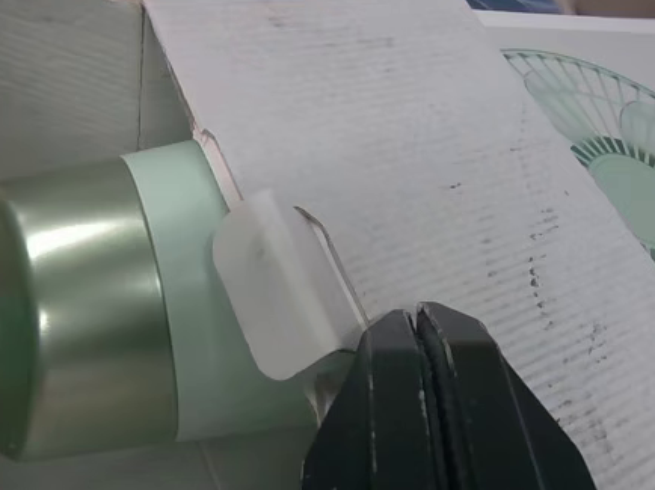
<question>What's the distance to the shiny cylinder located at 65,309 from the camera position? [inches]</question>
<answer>It's 3.5 in away.</answer>
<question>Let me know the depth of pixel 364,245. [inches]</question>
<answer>Pixel 364,245 sits about 4.0 in away.</answer>
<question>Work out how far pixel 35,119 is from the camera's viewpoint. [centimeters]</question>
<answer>Its depth is about 12.7 cm.</answer>
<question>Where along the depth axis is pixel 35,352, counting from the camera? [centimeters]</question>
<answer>It's 8.6 cm away.</answer>
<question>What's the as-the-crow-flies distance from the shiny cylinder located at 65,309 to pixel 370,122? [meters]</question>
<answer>Roughly 0.067 m.</answer>
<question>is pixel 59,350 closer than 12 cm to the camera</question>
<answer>Yes.</answer>
